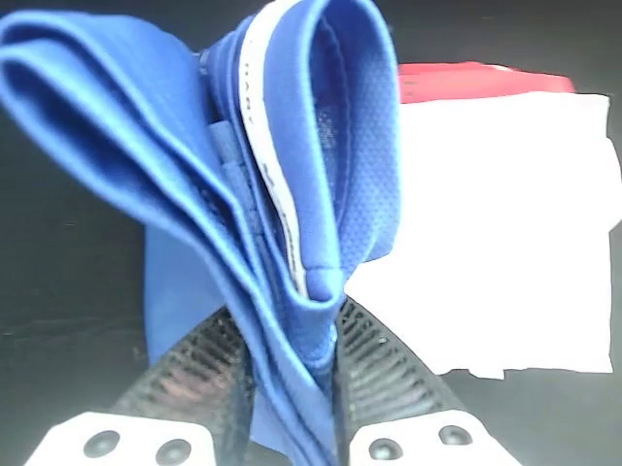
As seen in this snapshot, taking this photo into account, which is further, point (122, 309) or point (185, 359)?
point (122, 309)

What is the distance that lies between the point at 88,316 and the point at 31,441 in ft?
0.249

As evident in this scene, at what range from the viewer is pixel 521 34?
0.290m

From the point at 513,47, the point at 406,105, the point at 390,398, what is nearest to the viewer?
the point at 390,398

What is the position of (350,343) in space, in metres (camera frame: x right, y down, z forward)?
(0.010, 0.027, 0.104)

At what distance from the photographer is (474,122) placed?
239 millimetres

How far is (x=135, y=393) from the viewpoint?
0.085m

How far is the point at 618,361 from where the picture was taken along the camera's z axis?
0.969 feet

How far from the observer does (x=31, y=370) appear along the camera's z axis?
0.811ft

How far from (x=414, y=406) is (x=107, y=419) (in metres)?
0.056

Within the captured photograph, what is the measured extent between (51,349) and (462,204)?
0.789ft

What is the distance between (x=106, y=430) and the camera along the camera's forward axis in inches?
2.94

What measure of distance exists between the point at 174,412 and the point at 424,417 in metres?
0.046

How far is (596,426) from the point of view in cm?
29.3

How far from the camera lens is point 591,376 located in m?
0.293

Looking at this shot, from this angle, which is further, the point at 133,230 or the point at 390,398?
the point at 133,230

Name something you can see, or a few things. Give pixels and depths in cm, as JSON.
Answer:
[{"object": "red shirt", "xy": [481, 79], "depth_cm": 24.8}, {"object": "flat white shirt", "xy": [505, 223], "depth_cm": 24.0}]

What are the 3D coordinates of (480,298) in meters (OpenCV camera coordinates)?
(0.093, 0.038, 0.238)
